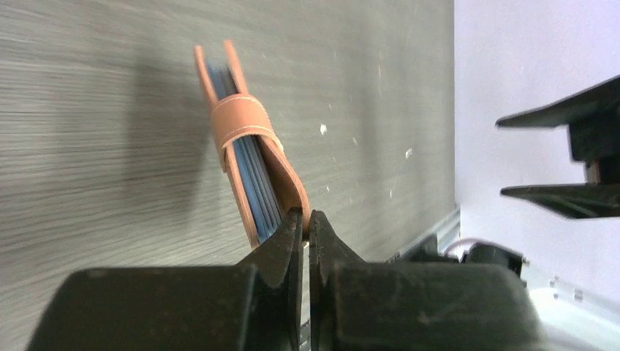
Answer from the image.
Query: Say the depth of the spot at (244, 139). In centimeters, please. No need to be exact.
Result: 14 cm
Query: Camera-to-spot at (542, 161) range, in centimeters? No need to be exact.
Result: 65 cm
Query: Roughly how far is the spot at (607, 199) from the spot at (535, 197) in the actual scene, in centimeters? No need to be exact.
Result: 5 cm
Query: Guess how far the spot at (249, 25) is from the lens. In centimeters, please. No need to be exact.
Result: 23 cm
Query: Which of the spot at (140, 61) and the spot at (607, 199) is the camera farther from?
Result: the spot at (607, 199)
